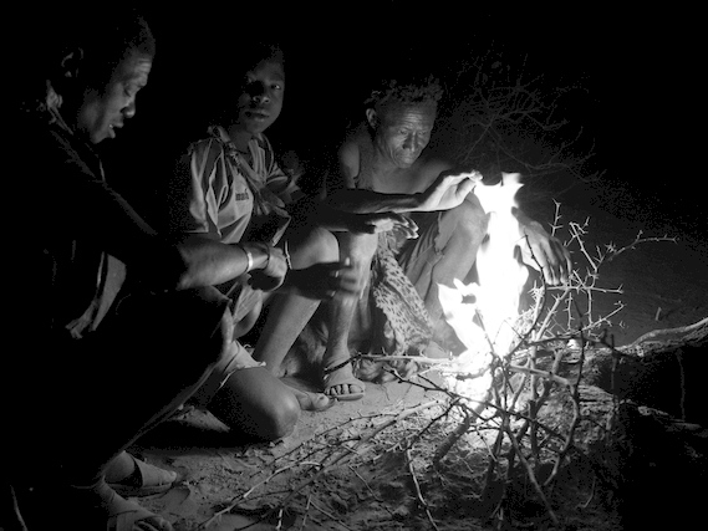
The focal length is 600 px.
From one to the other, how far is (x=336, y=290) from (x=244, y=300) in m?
0.98

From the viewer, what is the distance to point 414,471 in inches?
106

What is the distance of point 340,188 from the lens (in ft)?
13.3

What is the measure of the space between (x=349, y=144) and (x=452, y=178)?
2.83ft

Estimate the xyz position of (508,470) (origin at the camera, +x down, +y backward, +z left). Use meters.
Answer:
(0.83, -2.43, -0.62)

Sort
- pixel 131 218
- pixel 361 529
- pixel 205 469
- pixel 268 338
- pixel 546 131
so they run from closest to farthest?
pixel 131 218, pixel 361 529, pixel 205 469, pixel 268 338, pixel 546 131

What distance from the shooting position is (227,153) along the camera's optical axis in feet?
10.4

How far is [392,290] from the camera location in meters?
4.37

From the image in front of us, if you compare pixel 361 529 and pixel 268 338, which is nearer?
pixel 361 529

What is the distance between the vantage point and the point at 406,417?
3.00m

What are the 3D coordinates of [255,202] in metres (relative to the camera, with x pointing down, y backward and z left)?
(-0.37, -3.44, 0.57)

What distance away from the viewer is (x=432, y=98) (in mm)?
4063

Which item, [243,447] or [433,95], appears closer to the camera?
[243,447]

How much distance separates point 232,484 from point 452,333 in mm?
2373

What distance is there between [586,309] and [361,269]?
2.18 meters

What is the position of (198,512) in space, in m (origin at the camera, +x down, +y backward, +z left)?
(1.06, -2.54, 0.66)

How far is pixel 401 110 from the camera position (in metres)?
4.04

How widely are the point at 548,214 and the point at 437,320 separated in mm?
2583

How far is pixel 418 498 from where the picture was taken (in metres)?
2.43

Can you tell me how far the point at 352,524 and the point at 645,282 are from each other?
4099 mm

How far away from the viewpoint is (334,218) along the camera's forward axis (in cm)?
375

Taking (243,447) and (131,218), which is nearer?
(131,218)

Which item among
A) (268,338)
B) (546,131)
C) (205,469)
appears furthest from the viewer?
(546,131)
